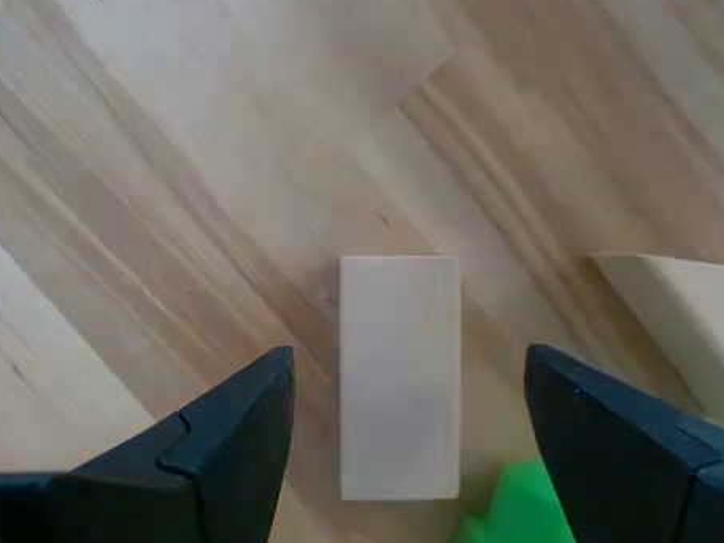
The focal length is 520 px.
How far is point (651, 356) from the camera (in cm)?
14.1
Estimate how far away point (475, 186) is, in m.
0.140
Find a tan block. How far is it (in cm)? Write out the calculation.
Pixel: (400, 373)
Opposite edges: (400, 256), (400, 500)
Size in pixels = 500 - 256 = 244 px
True size ~ 6.8 cm
Depth = focal length * true size / size in pixels = 520 * 6.8 / 244 = 14.5 cm
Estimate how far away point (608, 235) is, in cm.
14.0
